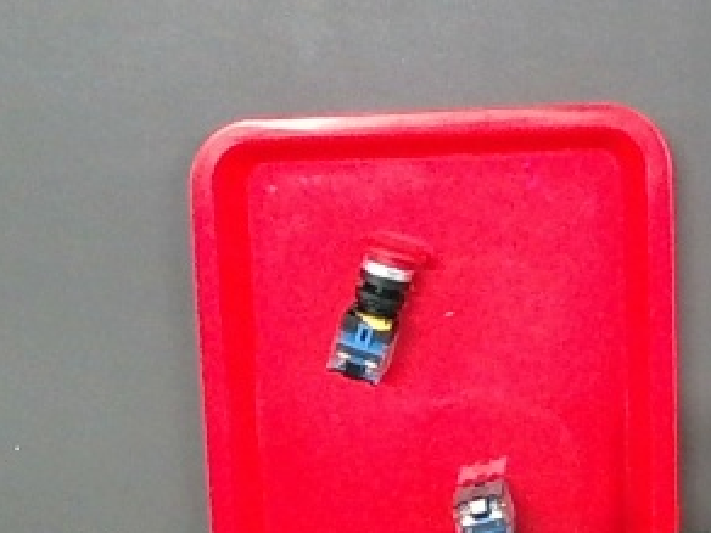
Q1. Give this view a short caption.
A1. Switch components in a red tray

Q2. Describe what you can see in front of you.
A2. A bright red tray with rounded corners and a raised rim lies on a plain dark grey surface. Inside it is a push-button switch with a red head, a black collar and a blue and black body with a little yellow. A second, similar-looking component with a reddish top is partly cut off at the bottom of the view.

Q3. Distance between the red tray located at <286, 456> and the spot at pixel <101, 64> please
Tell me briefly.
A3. approx 25.6 centimeters

